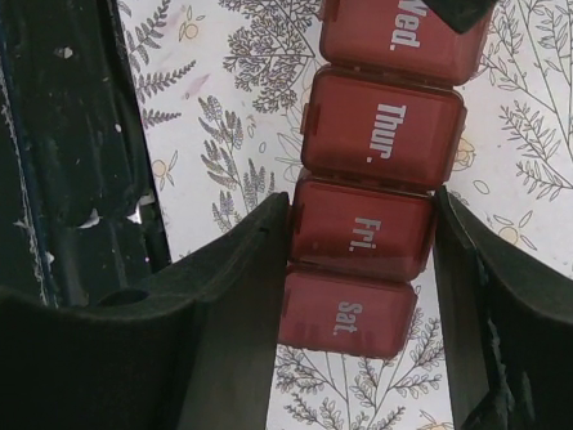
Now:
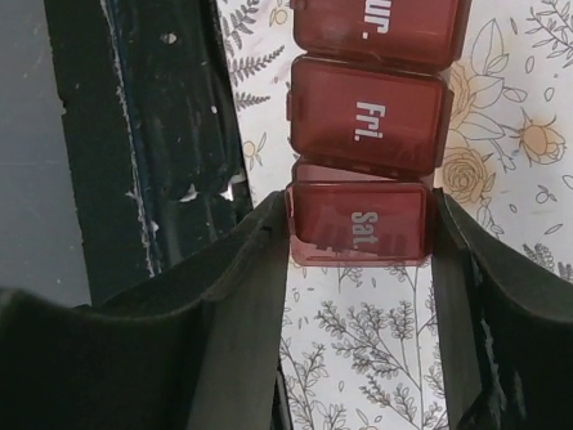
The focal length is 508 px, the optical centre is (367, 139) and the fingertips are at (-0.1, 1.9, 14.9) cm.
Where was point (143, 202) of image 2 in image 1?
[35, 232]
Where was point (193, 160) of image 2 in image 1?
[95, 183]
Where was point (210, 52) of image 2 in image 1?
[112, 67]
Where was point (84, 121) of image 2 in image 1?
out of view
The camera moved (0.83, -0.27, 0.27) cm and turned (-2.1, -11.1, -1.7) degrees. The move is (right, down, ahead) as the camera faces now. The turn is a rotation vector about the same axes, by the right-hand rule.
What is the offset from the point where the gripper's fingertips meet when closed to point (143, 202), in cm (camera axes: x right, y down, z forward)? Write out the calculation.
Match in image 1: (35, 232)
Lens distortion: small, but the shift is too small to rely on once the turn is undone
Depth ≈ 30.3 cm
Right of the camera = (x - centre x) × depth / focal length = (143 - 367) × 30.3 / 508 = -13.4 cm
Down from the camera = (y - centre y) × depth / focal length = (202 - 139) × 30.3 / 508 = 3.8 cm
Offset = (right, down, depth) - fingertips = (-13.4, 3.8, 30.3) - (-0.1, 1.9, 14.9) = (-13.3, 1.9, 15.4) cm
Between the fingers? no
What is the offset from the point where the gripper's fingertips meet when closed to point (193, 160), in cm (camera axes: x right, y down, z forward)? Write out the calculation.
Match in image 1: (95, 183)
Lens distortion: small, but the shift is too small to rely on once the turn is undone
Depth ≈ 29.3 cm
Right of the camera = (x - centre x) × depth / focal length = (193 - 367) × 29.3 / 508 = -10.0 cm
Down from the camera = (y - centre y) × depth / focal length = (160 - 139) × 29.3 / 508 = 1.2 cm
Offset = (right, down, depth) - fingertips = (-10.0, 1.2, 29.3) - (-0.1, 1.9, 14.9) = (-9.9, -0.7, 14.4) cm
Between the fingers? no
